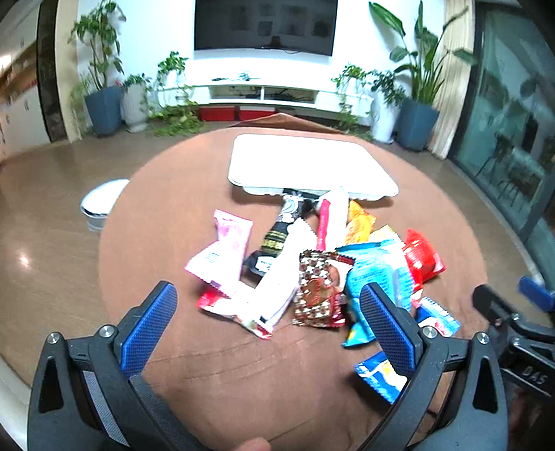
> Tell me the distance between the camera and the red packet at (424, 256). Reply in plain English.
The photo places the red packet at (424, 256) at a depth of 22.1 centimeters.
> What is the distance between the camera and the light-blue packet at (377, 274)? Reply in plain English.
From the viewpoint of this photo, the light-blue packet at (377, 274) is 18.1 centimeters away.
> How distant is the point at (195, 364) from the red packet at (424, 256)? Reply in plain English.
The distance from the red packet at (424, 256) to the point at (195, 364) is 27.0 centimeters.
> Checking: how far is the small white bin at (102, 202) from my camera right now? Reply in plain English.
In camera coordinates, the small white bin at (102, 202) has a depth of 59.0 centimeters.
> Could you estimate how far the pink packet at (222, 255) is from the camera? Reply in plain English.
The photo places the pink packet at (222, 255) at a depth of 23.8 centimeters.
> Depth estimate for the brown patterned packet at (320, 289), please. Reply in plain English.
From the viewpoint of this photo, the brown patterned packet at (320, 289) is 18.9 centimeters away.
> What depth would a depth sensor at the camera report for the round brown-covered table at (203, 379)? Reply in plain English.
The round brown-covered table at (203, 379) appears at a camera distance of 15.8 centimeters.
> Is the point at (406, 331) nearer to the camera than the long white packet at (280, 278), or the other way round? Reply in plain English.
From the camera's viewpoint, the closer of the long white packet at (280, 278) and the point at (406, 331) is the point at (406, 331).
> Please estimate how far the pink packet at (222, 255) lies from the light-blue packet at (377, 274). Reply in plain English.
The segment joining the pink packet at (222, 255) and the light-blue packet at (377, 274) has a length of 15.9 centimeters.
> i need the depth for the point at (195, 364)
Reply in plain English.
The camera sees the point at (195, 364) at a depth of 16.8 centimeters.
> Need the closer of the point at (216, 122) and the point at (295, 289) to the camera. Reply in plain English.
Of the point at (216, 122) and the point at (295, 289), the camera is closer to the point at (295, 289).
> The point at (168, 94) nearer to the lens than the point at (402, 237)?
nope
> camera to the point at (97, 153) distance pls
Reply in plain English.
Seen from the camera, the point at (97, 153) lies at a depth of 146.1 centimeters.
